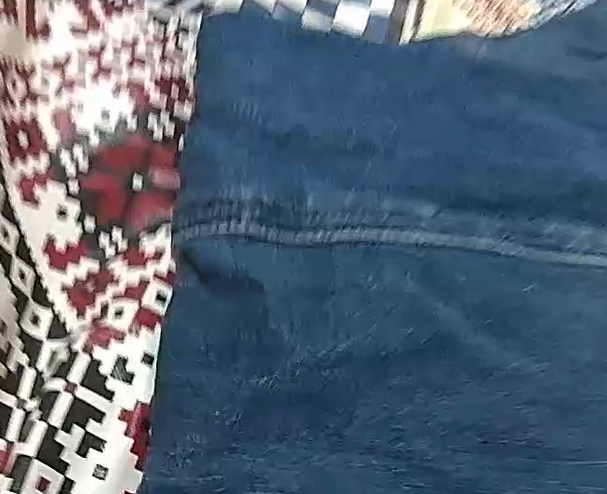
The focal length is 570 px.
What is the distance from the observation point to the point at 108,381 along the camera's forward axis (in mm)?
145

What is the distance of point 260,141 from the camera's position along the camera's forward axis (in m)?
0.177

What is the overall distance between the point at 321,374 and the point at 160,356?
0.044m

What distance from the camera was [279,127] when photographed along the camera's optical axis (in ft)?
0.591

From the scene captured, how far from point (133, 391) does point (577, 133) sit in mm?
166

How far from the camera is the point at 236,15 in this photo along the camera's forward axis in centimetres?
20.9

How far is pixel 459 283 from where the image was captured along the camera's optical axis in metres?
0.152

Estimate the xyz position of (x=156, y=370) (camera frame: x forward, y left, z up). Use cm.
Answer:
(14.6, 3.9, -3.2)

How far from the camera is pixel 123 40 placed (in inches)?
8.26

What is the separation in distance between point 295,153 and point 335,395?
7.6cm

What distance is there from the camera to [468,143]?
7.02 inches

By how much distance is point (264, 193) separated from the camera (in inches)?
6.60

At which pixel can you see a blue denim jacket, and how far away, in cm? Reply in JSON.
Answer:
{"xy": [471, 335], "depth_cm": 14.4}

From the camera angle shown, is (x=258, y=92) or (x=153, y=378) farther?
(x=258, y=92)

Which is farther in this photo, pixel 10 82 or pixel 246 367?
pixel 10 82

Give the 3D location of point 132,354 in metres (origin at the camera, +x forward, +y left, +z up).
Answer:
(0.150, 0.047, -0.029)

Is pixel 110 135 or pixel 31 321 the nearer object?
pixel 31 321

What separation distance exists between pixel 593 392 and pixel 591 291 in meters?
0.030

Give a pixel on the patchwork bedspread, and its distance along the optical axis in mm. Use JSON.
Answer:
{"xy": [6, 223], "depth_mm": 161}
